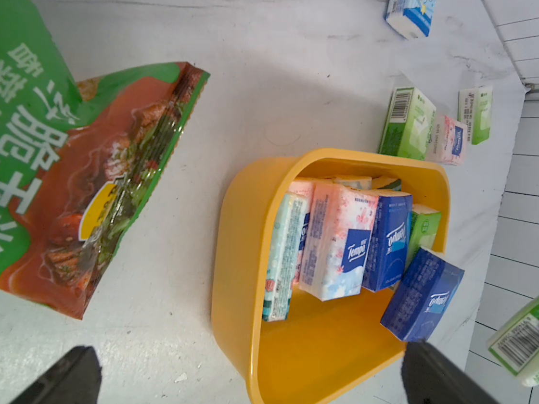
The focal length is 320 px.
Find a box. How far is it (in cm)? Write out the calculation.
Position in the image: (426, 291)
Opposite edges: (400, 339), (443, 258)
Size in pixels = √((443 - 400)² + (339 - 258)²) = 92 px
True size ≈ 7.3 cm
Depth = focal length × true size / size in pixels = 320 × 7.3 / 92 = 25.4 cm
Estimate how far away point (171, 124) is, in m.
0.15
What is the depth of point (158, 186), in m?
0.20
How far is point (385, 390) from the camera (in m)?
0.43
